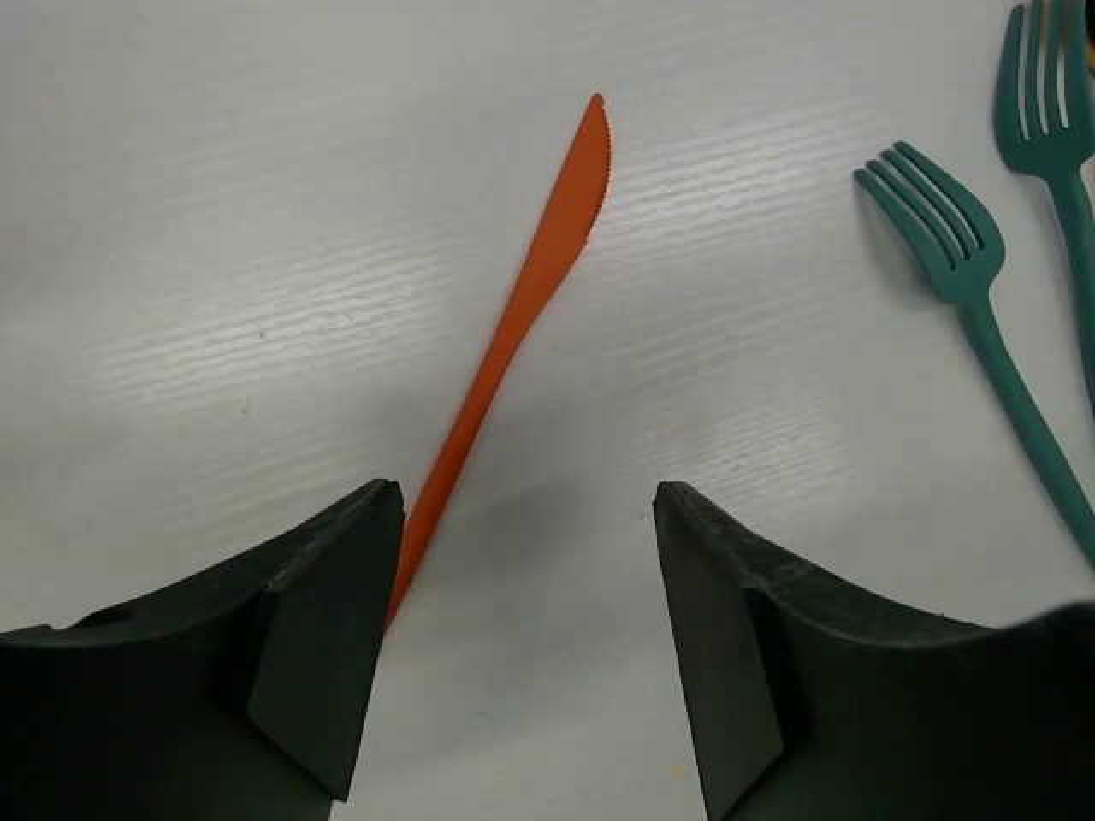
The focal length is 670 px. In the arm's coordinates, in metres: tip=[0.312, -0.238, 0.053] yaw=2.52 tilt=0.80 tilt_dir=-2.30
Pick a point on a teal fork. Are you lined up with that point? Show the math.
Teal fork: at (1047, 149)
Going straight down, the gripper lands at: (516, 463)
Gap right in the image ≈ 0.148 m
Gap up in the image ≈ 0.087 m
Image right, in the arm's axes = (cos(yaw), sin(yaw)) = (cos(2.52), sin(2.52)) = (-0.813, 0.582)
Image up, in the arm's axes = (-sin(yaw), cos(yaw)) = (-0.582, -0.813)
Move = gap right × image right + gap up × image up = 0.148 × (-0.813, 0.582) + 0.087 × (-0.582, -0.813) = (-0.171, 0.015) m
New position = tip + move = (0.312, -0.238) + (-0.171, 0.015) = (0.141, -0.223) m
Distance to move = √((-0.171)² + 0.015²) = 0.172 m
Lined up (within 0.02 m)? 0.172 ≥ 0.02, so no
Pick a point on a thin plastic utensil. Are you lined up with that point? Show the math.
Thin plastic utensil: at (952, 235)
Going straight down, the gripper lands at: (516, 463)
Gap right in the image ≈ 0.120 m
Gap up in the image ≈ 0.063 m
Image right, in the arm's axes = (cos(yaw), sin(yaw)) = (cos(2.52), sin(2.52)) = (-0.813, 0.582)
Image up, in the arm's axes = (-sin(yaw), cos(yaw)) = (-0.582, -0.813)
Move = gap right × image right + gap up × image up = 0.120 × (-0.813, 0.582) + 0.063 × (-0.582, -0.813) = (-0.134, 0.019) m
New position = tip + move = (0.312, -0.238) + (-0.134, 0.019) = (0.178, -0.219) m
Distance to move = √((-0.134)² + 0.019²) = 0.135 m
Lined up (within 0.02 m)? 0.135 ≥ 0.02, so no
